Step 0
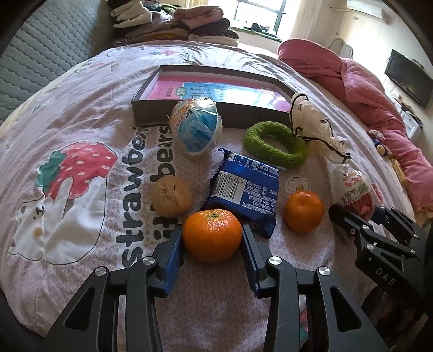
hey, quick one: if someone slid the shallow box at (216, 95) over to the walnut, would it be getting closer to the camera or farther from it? closer
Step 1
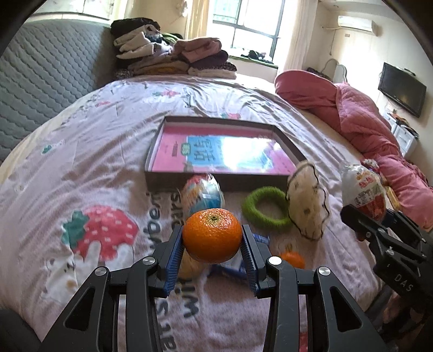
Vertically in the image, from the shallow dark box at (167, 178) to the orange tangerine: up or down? down
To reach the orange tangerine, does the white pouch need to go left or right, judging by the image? left
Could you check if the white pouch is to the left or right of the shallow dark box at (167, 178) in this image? right
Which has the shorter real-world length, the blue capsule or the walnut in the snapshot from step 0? the walnut
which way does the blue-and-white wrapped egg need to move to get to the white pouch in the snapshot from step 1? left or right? right
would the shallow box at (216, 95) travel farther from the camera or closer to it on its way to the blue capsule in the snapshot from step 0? closer
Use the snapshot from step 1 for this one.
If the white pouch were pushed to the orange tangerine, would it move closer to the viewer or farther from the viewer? closer
